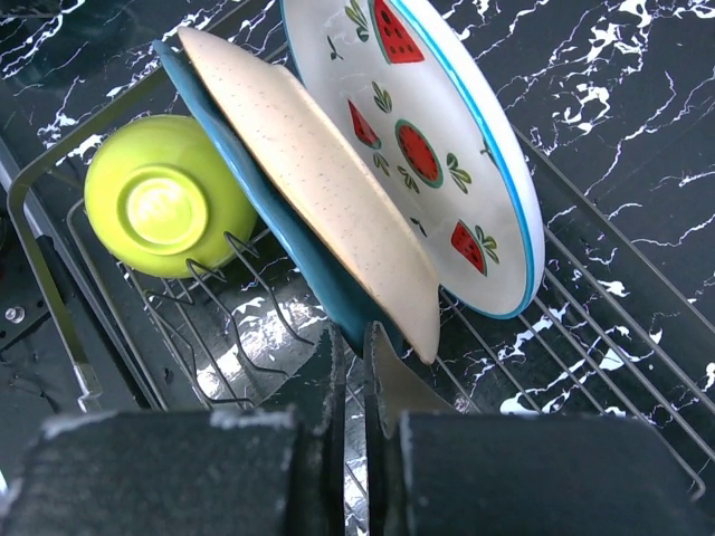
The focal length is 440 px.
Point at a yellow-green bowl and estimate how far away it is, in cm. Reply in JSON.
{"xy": [164, 198], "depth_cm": 24.6}
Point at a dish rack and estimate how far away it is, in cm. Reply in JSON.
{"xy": [582, 341], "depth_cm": 29.9}
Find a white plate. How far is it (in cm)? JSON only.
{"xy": [391, 73], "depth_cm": 19.1}
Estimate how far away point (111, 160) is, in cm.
25.2
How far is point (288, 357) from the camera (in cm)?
32.8
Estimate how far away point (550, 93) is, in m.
0.340
